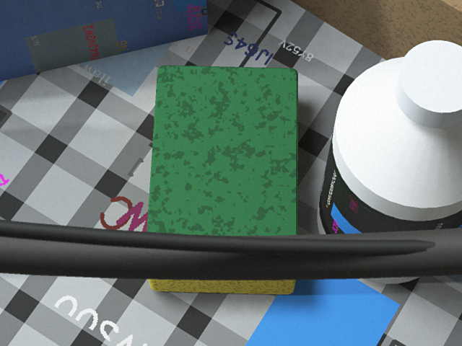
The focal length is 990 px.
camera-to-bottle @ <398, 148> distance: 37.9 centimetres
distance camera to the spot at <14, 68>: 52.1 centimetres
the sponge @ <224, 161> distance from the bottle @ <398, 148>: 11.5 centimetres
the sponge @ <224, 161> depth (from camera): 47.3 centimetres
the spot at <369, 245> vs the spot at <372, 77> farther: The spot at <372, 77>
estimated depth of the spot at <201, 163>: 47.3 centimetres
the spot at <273, 175> range from camera: 47.0 centimetres
